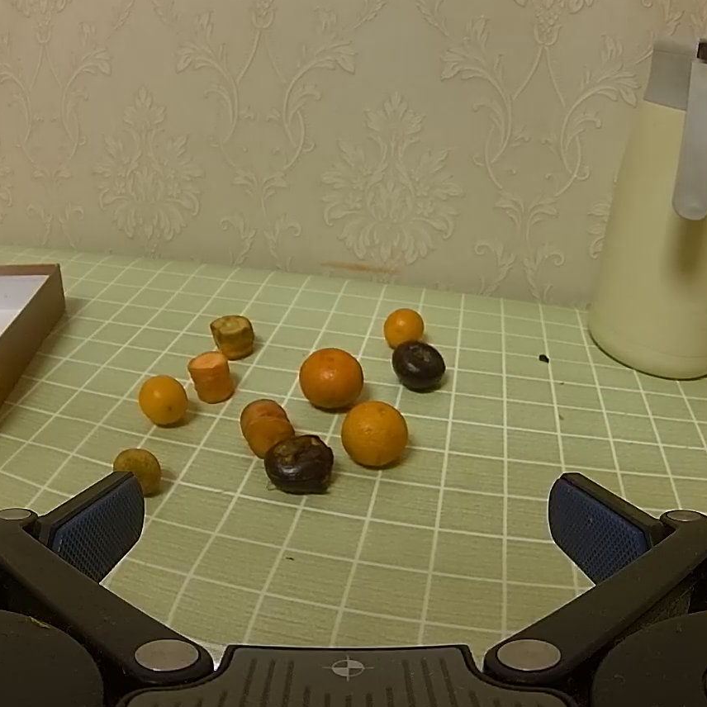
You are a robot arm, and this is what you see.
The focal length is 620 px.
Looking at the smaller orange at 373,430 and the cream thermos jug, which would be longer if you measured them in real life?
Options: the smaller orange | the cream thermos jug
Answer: the cream thermos jug
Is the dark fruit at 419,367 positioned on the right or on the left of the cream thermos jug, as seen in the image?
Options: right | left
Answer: left
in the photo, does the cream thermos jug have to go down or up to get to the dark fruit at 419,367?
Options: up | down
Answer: down
